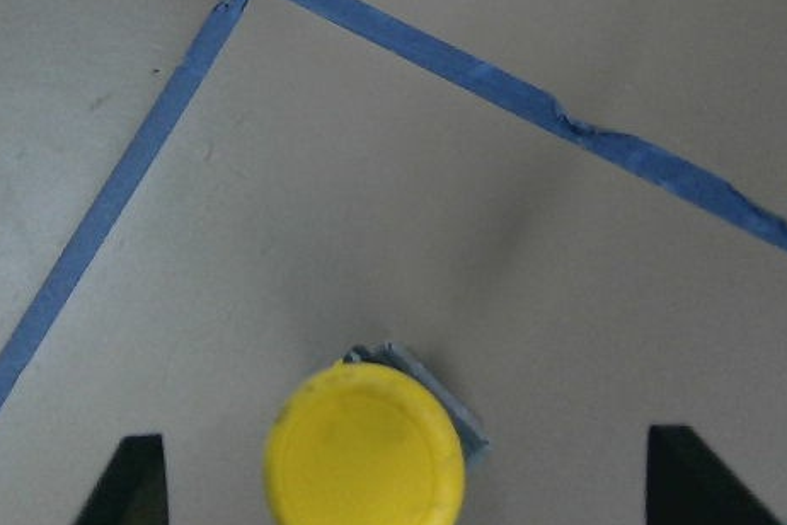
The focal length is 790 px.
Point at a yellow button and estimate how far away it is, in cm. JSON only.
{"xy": [363, 466], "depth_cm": 14.8}
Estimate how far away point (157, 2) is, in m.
0.26
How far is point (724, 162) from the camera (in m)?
0.22
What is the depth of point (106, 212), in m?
0.25
